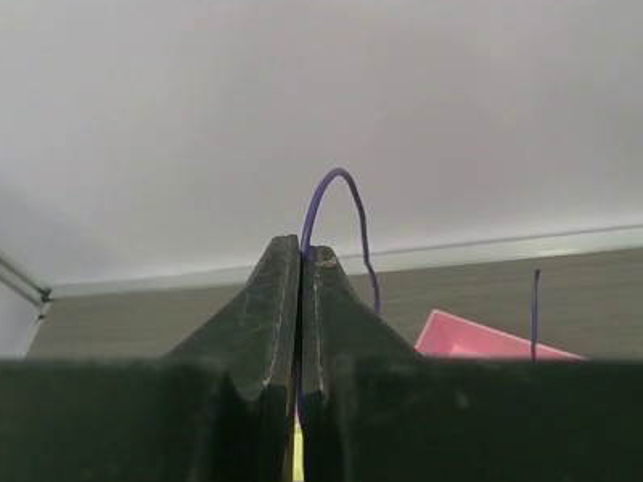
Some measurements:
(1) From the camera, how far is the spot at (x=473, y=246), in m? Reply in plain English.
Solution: Looking through the camera, the spot at (x=473, y=246) is about 0.734 m away.
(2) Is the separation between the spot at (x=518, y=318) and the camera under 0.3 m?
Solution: no
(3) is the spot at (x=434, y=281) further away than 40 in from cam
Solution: no
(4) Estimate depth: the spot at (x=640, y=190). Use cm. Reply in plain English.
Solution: The distance between the lens and the spot at (x=640, y=190) is 62.8 cm.
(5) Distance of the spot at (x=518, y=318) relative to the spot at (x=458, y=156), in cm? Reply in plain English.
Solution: The 3D distance between the spot at (x=458, y=156) and the spot at (x=518, y=318) comes to 17.8 cm.
